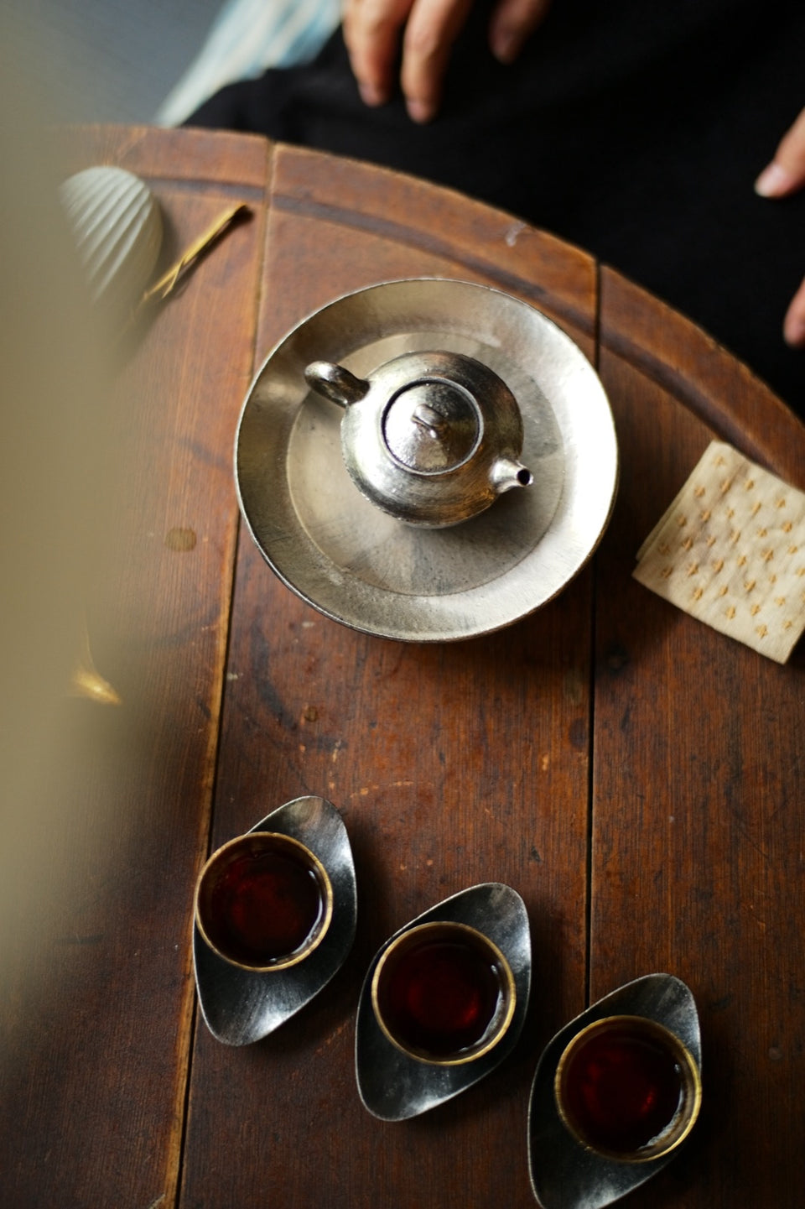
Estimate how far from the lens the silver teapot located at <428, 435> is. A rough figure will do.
Approximately 666 millimetres.
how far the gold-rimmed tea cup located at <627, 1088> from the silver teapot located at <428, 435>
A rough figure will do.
Approximately 336 millimetres.
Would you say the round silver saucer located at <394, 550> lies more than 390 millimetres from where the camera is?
Yes.
